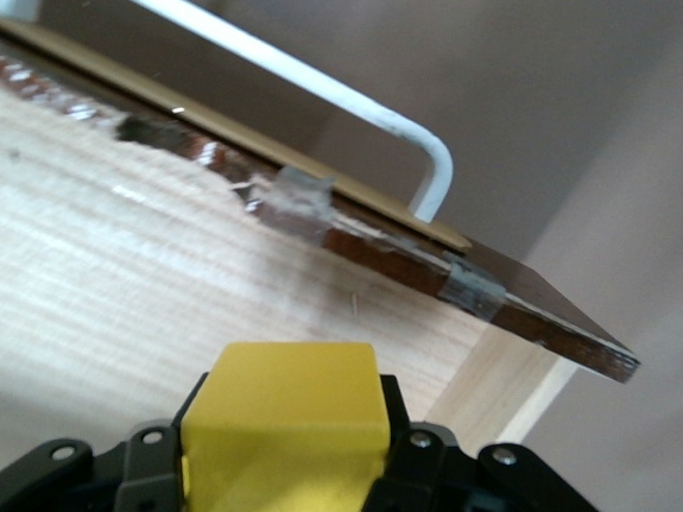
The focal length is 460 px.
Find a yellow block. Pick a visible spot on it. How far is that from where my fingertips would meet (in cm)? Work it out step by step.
Where the fingertips would meet: pixel (301, 399), depth ≈ 16.4 cm
Yellow block: pixel (285, 425), depth ≈ 11.4 cm
Forward = object depth - fingertip depth = 11.4 - 16.4 = -5.0 cm
Right of the fingertips ≈ -0.1 cm
Down from the fingertips ≈ -1.2 cm
Distance = √(forward² + right² + down²) = √((-5.0)² + (-0.1)² + (-1.2)²) = 5.1 cm
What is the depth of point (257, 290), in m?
0.232
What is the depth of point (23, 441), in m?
0.275
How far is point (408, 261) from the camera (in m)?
0.139
